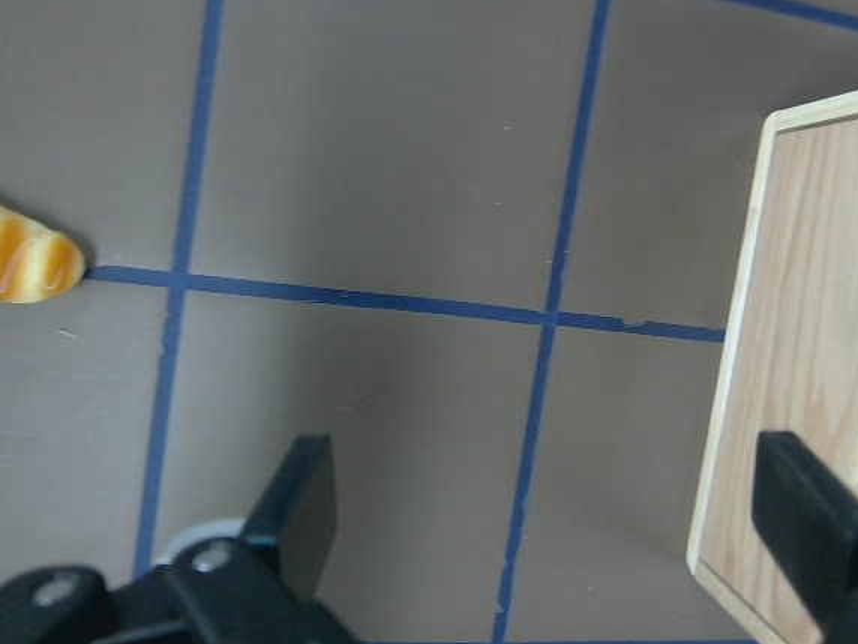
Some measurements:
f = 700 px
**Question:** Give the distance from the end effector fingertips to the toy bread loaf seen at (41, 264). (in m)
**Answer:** 0.35 meters

